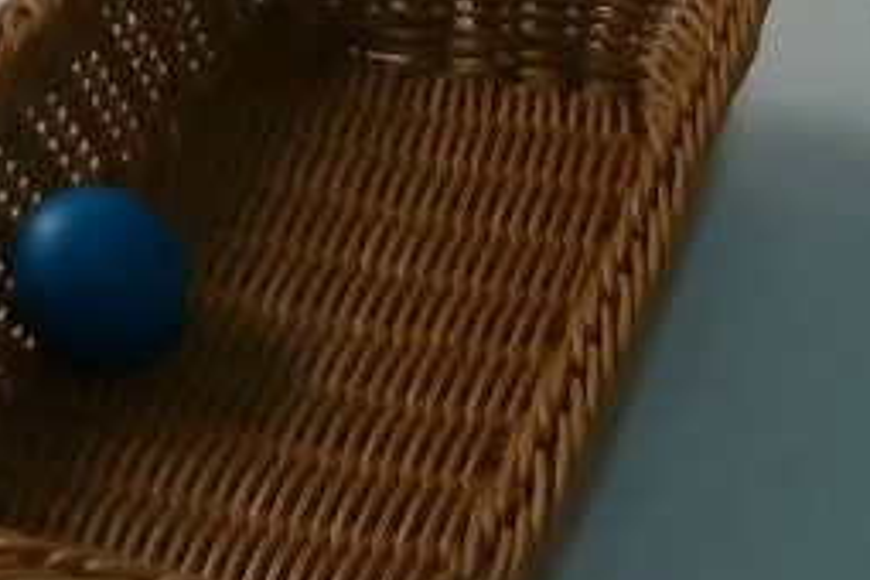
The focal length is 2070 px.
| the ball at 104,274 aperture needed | 4.1 centimetres. |
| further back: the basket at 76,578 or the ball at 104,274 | The ball. |
